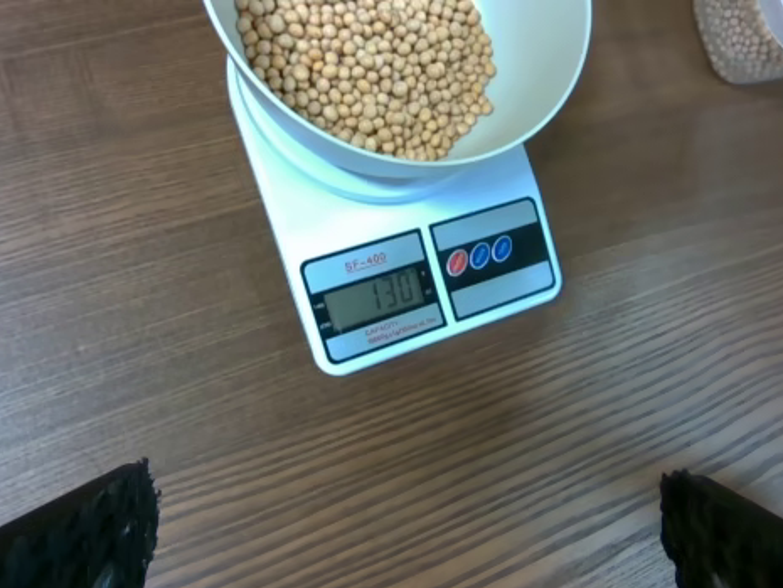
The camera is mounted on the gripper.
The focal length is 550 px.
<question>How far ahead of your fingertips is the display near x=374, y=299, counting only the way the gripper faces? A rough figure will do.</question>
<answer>19 centimeters</answer>
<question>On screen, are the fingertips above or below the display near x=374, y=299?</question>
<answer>Below</answer>
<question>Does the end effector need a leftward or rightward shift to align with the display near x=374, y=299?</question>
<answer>Left</answer>
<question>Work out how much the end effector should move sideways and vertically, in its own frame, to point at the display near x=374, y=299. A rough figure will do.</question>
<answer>Left by 3 centimeters, down by 5 centimeters</answer>
